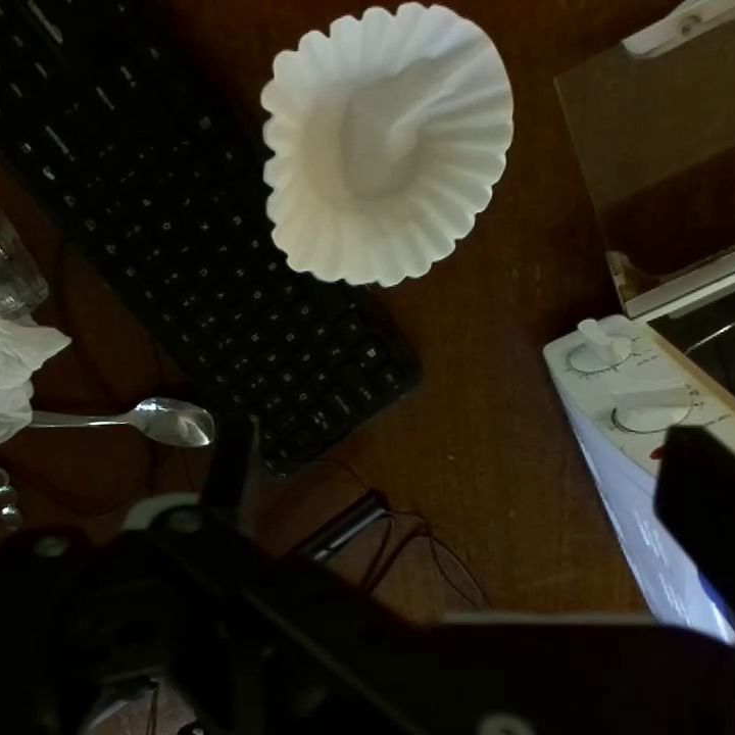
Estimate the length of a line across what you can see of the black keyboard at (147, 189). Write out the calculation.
Actual size ≈ 12.8 cm
Opposite edges: (80, 246), (235, 117)
Apparent size = √((235 − 80)² + (246 − 117)²) = 202 px
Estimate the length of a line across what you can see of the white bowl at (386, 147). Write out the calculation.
Actual size ≈ 14.5 cm
Opposite edges: (270, 150), (512, 140)
Apparent size = √((512 − 270)² + (150 − 140)²) = 242 px
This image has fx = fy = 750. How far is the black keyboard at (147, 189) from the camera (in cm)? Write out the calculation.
Distance = focal length × actual size ÷ apparent size = 750 × 12.8 ÷ 202 = 47.5 cm
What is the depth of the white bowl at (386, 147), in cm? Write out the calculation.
Distance = focal length × actual size ÷ apparent size = 750 × 14.5 ÷ 242 = 44.9 cm
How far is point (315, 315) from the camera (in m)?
0.513
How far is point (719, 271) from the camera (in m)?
0.498
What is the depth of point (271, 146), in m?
0.439
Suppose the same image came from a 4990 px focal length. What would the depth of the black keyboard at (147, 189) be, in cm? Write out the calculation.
Distance = focal length × actual size ÷ apparent size = 4990 × 12.8 ÷ 202 = 316.2 cm
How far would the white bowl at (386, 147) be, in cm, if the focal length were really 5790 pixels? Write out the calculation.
Distance = focal length × actual size ÷ apparent size = 5790 × 14.5 ÷ 242 = 346.9 cm
